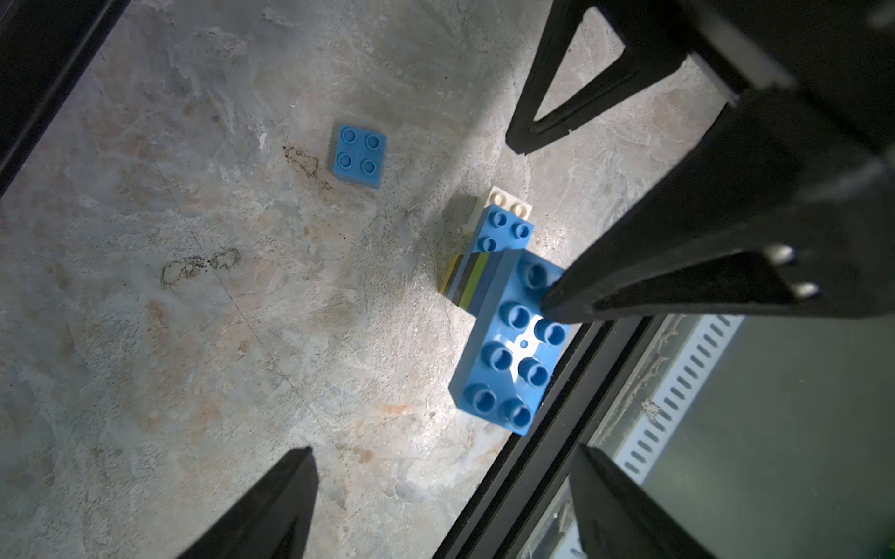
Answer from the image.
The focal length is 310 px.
How wide does the hand have to open to take the loose blue square lego brick?
Options: 3.3 cm | 2.0 cm | 1.2 cm | 5.5 cm
Answer: 3.3 cm
